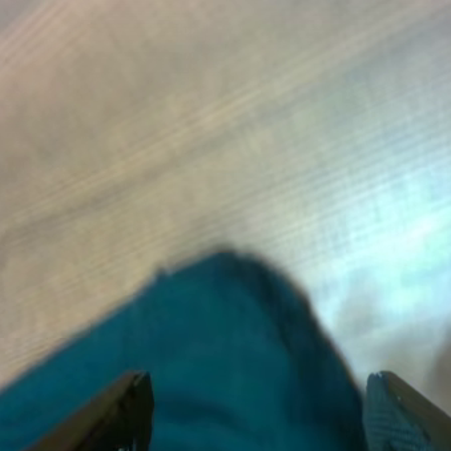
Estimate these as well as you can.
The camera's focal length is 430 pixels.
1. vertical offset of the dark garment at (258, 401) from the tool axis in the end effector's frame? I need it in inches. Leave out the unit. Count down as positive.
3.1
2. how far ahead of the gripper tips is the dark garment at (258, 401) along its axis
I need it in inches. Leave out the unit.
2.9
